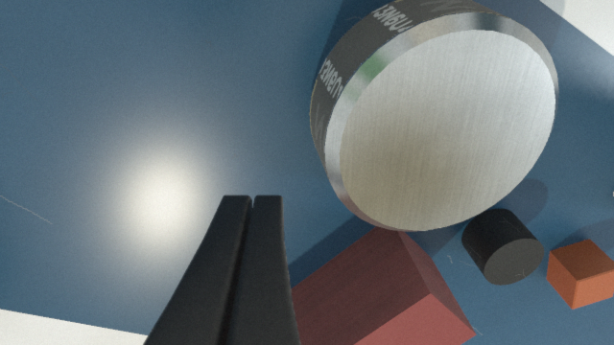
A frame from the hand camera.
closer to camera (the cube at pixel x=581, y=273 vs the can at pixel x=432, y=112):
The can
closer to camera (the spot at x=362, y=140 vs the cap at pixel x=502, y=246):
The spot at x=362, y=140
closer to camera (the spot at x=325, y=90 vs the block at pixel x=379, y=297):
The spot at x=325, y=90
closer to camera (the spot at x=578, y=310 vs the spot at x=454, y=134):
The spot at x=454, y=134
